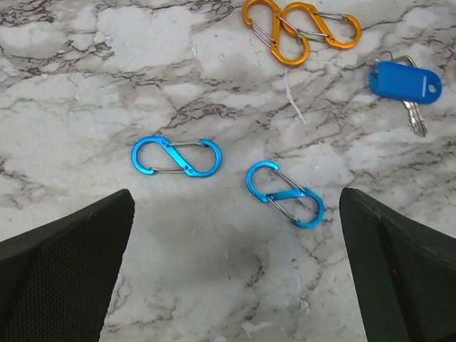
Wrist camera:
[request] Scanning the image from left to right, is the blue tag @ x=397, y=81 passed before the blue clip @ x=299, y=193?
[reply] no
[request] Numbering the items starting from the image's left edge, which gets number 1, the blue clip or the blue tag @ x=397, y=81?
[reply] the blue clip
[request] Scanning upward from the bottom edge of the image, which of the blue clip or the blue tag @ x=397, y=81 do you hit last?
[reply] the blue tag
